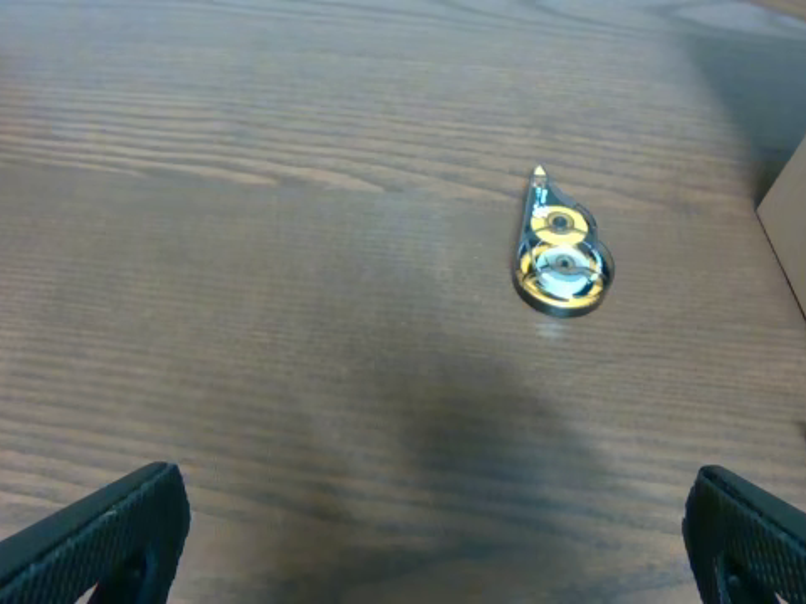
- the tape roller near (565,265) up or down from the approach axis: down
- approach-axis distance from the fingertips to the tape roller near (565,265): 16.9 centimeters
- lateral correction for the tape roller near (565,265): right
